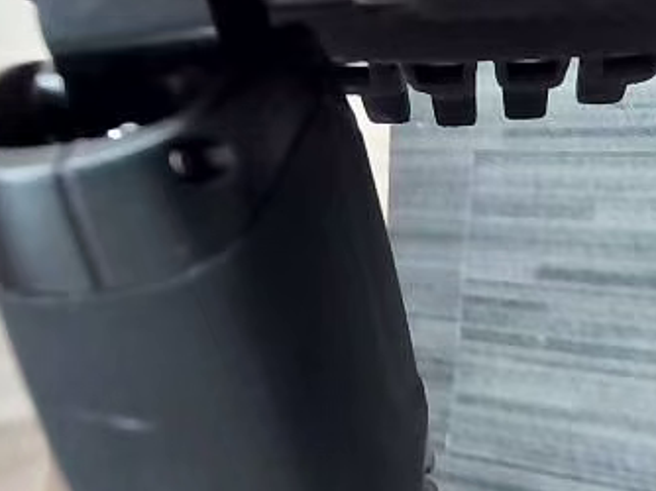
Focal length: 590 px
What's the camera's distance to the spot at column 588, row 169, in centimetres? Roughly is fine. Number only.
56
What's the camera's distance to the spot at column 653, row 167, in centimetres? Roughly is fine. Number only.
52
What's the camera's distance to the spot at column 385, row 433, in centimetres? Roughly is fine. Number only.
7
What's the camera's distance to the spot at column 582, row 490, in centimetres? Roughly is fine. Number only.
55
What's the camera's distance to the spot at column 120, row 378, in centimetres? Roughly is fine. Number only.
6
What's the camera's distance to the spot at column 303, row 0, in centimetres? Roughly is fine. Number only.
6
